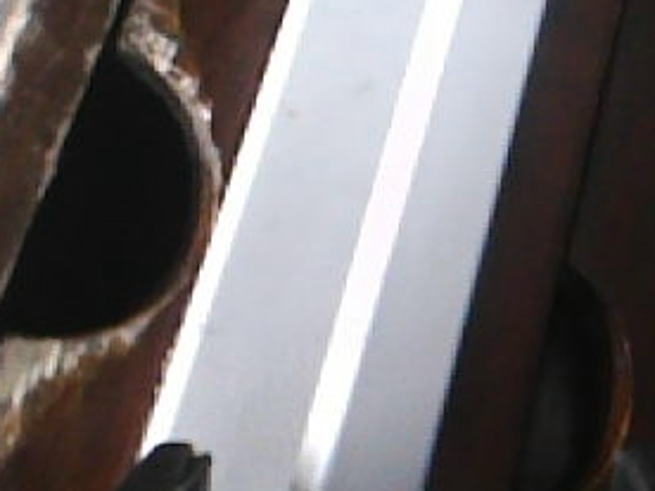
> Is it the case that the point at (392, 221) lies farther from the camera than the point at (622, 3)? Yes or no?
No.
> The point at (523, 345) is how far from the camera? A rough figure will do. Answer in a sentence.
The point at (523, 345) sits about 7 inches away.
> Range to the point at (378, 333)? A rough figure will do. Answer in a sentence.
The camera is 5 inches from the point at (378, 333).
> I'd like the distance from the camera to the point at (250, 449). A rough figure will do. Tell me briefly.
Roughly 6 inches from the viewpoint.
